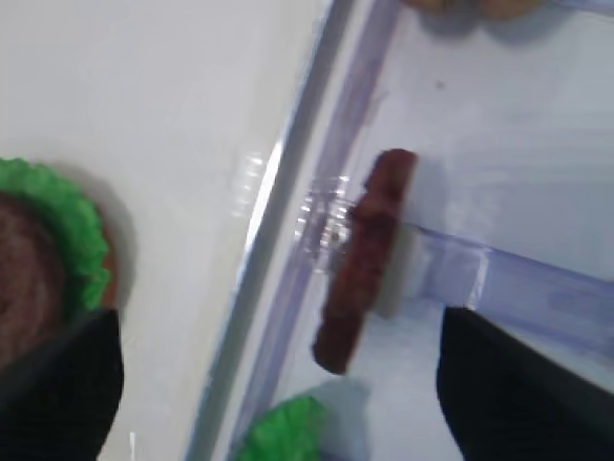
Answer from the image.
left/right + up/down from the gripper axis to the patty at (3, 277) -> 0.131m left, then 0.041m down
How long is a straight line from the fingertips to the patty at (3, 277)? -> approximately 0.180m
